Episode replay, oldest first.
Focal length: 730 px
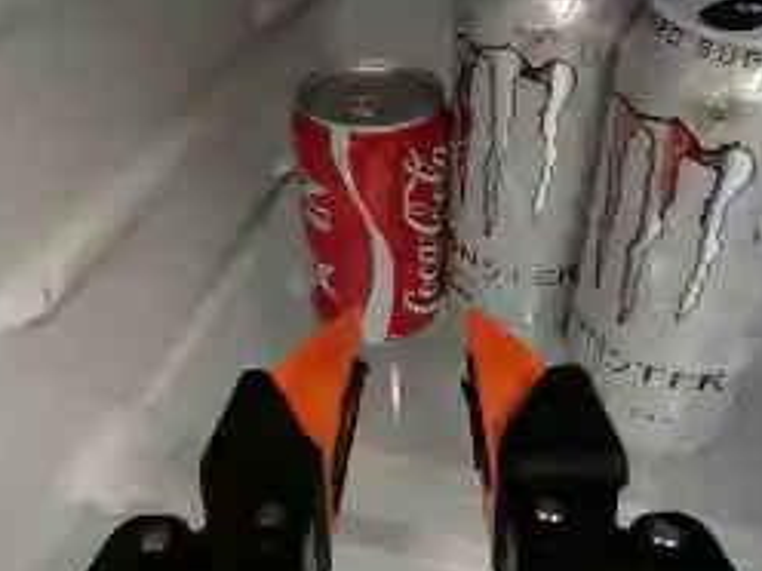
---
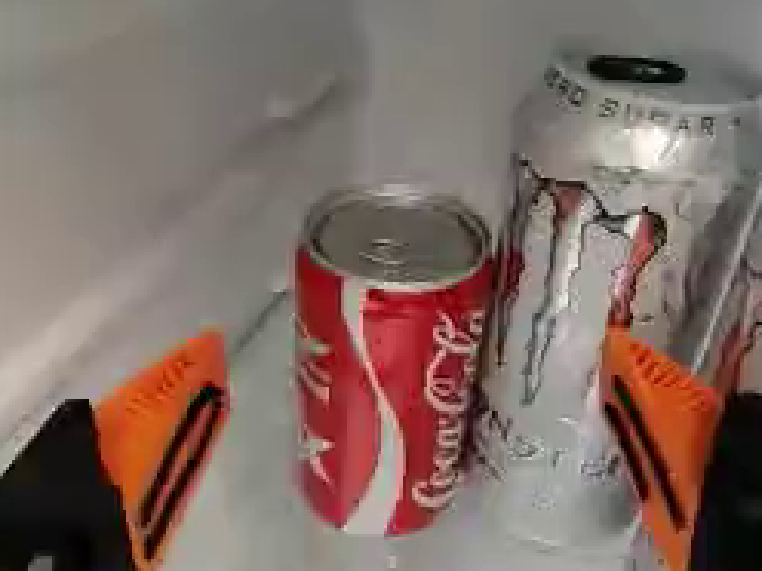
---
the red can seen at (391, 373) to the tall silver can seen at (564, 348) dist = 4.7 cm
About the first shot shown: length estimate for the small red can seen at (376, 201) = 10.5 cm
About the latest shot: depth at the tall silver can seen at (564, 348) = 18.5 cm
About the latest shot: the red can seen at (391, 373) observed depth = 19.8 cm
